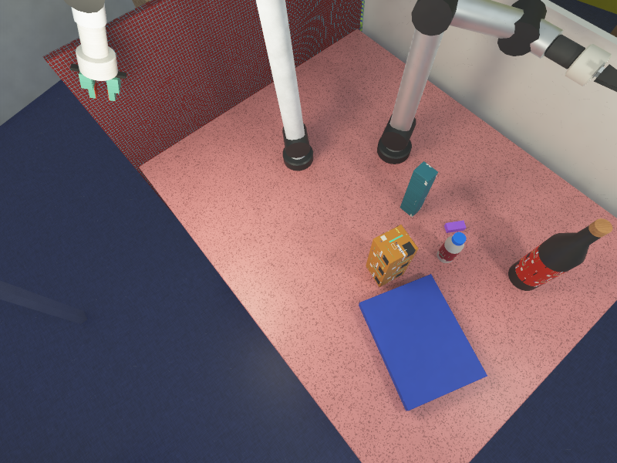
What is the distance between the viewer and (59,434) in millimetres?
1698

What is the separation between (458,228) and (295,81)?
0.57 metres

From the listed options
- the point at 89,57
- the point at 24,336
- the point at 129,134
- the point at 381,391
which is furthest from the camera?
the point at 24,336

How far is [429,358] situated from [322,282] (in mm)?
310

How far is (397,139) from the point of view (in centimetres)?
100.7

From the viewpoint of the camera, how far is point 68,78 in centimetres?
83.1

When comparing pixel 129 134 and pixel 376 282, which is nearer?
pixel 376 282

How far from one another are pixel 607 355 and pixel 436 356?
1.44m

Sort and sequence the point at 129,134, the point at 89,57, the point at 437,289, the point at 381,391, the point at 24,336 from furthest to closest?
1. the point at 24,336
2. the point at 129,134
3. the point at 437,289
4. the point at 381,391
5. the point at 89,57

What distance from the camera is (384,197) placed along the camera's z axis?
1058mm

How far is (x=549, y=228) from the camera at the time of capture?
0.99m

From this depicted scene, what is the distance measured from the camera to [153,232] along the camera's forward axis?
6.918 feet

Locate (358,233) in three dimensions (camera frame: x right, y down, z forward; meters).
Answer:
(0.137, 0.005, 1.015)

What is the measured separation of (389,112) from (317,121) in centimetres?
23.3

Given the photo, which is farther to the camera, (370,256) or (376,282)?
(376,282)

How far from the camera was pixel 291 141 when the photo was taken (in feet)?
3.29

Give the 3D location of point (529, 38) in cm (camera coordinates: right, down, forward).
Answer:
(44.2, -38.7, 73.8)

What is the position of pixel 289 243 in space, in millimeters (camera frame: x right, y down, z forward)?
(-52, 33, 1013)

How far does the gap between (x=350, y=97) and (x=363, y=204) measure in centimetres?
40.1

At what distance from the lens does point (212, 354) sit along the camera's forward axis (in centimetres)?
181.3

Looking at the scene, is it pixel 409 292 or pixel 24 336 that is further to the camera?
pixel 24 336

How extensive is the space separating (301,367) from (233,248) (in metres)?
0.36

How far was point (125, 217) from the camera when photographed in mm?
2158
